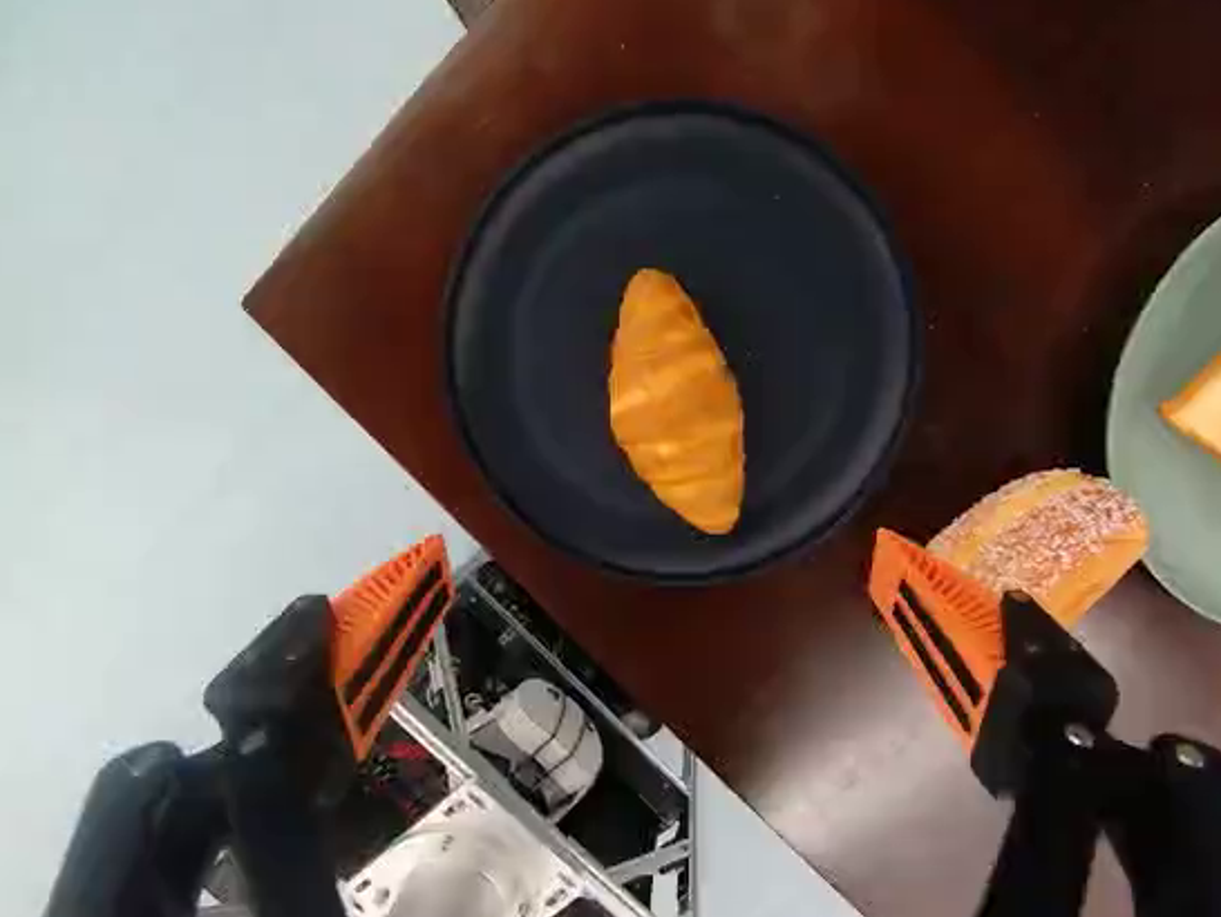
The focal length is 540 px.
Find the true width of the dark plate @ (821,242). 25.4 cm
Camera distance of the sugared bread roll? 25.6 cm
Can the hand, opened 10 cm, get around the croissant? Yes
Calculate the distance from the green plate @ (1197,343) to the dark plate @ (821,242). 20.9 cm
Need depth of the green plate @ (1197,343) from the camera. 28.0 cm
